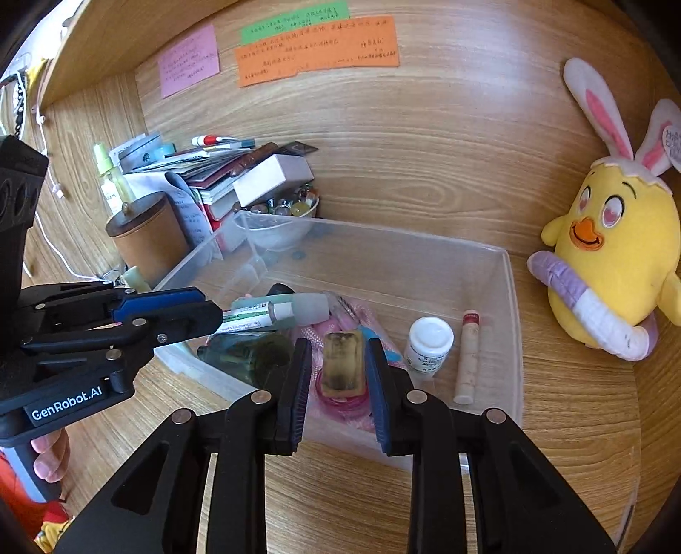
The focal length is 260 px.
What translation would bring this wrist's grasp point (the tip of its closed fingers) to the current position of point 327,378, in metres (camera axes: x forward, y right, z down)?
(0.013, -0.005, 0.017)

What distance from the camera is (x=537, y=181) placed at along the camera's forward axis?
216mm

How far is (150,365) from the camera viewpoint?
0.701ft

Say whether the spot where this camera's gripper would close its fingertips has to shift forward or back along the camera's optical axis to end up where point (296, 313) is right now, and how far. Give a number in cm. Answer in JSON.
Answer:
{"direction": "forward", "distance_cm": 4.7}

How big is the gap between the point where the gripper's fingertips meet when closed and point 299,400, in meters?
0.051

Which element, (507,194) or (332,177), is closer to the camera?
(507,194)

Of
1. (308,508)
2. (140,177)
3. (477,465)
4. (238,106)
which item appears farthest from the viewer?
(238,106)

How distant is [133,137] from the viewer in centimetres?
33.0

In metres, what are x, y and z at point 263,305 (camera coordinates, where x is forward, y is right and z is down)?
(0.158, -0.044, 0.014)

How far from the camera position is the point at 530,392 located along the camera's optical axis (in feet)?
0.515

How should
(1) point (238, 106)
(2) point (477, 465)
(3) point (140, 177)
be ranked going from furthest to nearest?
1. (1) point (238, 106)
2. (3) point (140, 177)
3. (2) point (477, 465)

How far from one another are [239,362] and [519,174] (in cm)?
31.9

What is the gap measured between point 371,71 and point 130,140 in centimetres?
43.9

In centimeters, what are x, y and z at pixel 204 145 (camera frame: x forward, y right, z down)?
(32.7, -20.0, -20.9)

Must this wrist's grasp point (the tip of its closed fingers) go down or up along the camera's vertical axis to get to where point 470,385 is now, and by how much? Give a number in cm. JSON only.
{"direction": "down", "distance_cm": 3.7}

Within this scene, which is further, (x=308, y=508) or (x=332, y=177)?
(x=332, y=177)

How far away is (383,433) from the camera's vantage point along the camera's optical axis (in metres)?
0.071

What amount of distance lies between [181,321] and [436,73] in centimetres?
30.2

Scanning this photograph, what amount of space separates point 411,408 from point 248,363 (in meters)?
0.095

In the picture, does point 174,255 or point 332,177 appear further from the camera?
point 332,177

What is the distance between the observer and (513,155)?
0.212 meters

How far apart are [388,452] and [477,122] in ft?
0.959

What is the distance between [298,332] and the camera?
193 millimetres

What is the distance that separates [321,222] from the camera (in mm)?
225

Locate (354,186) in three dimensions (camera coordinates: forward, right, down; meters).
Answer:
(0.316, 0.024, -0.122)

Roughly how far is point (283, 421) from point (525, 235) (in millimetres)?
333

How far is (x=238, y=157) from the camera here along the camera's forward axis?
0.951 ft
